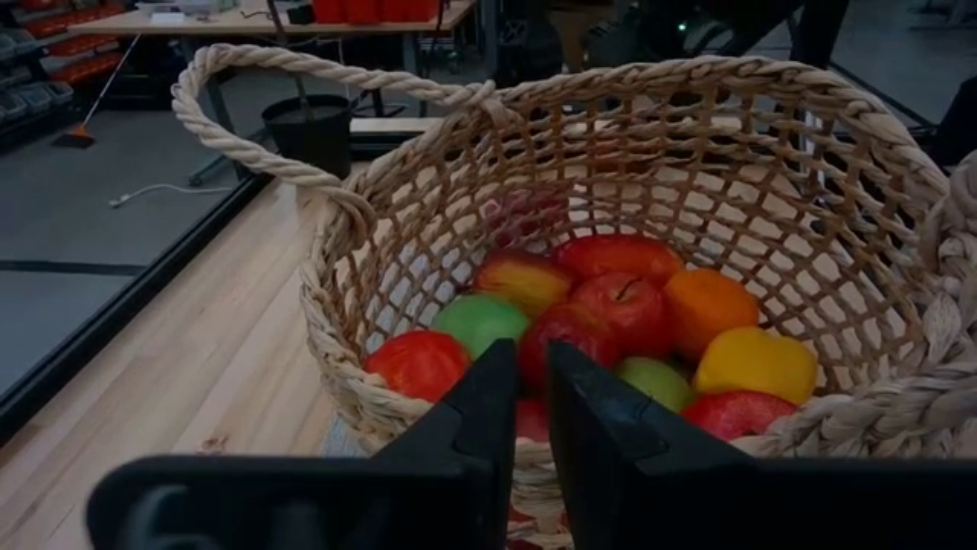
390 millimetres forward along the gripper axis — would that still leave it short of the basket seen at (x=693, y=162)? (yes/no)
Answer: no
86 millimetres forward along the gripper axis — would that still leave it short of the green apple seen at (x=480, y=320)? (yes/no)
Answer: yes
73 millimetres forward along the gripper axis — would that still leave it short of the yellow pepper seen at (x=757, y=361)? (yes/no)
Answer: yes
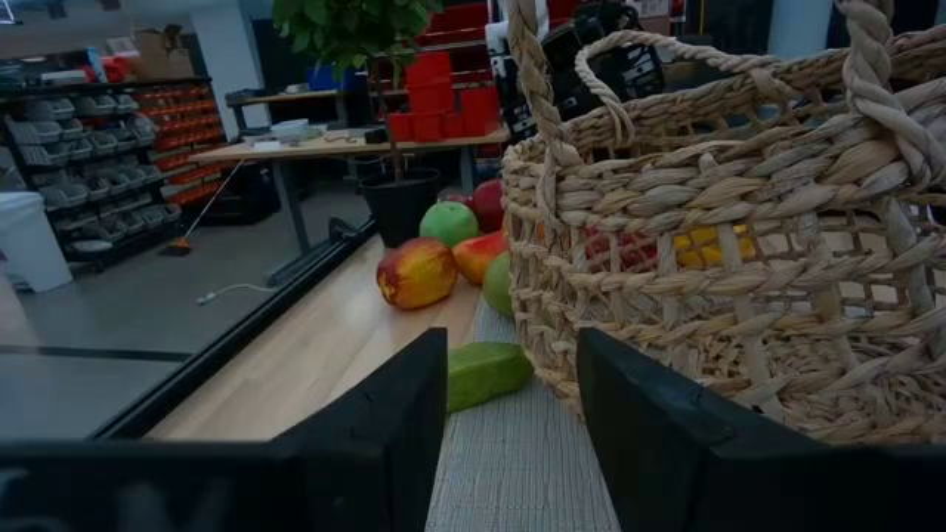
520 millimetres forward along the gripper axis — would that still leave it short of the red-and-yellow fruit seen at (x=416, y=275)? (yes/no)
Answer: no
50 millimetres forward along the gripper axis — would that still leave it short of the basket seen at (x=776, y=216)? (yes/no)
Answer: yes
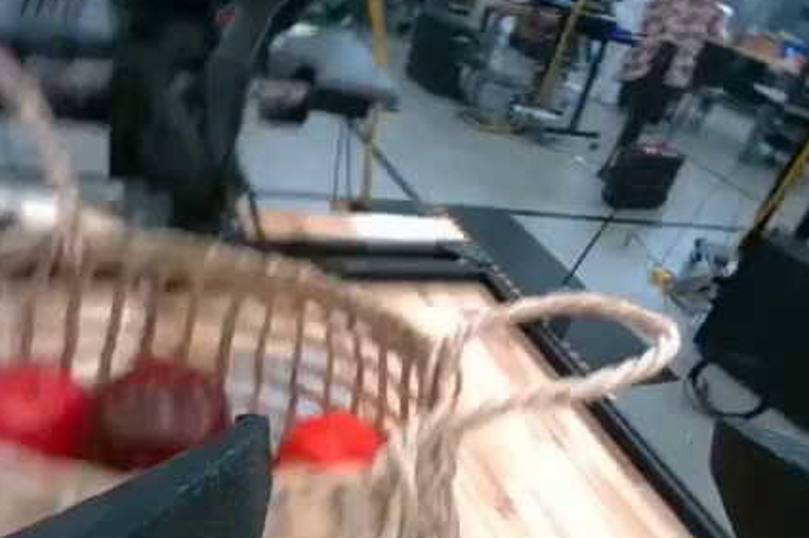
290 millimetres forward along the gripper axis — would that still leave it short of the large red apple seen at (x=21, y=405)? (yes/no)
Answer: no
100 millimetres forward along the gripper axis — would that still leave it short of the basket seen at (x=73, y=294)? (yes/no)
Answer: yes
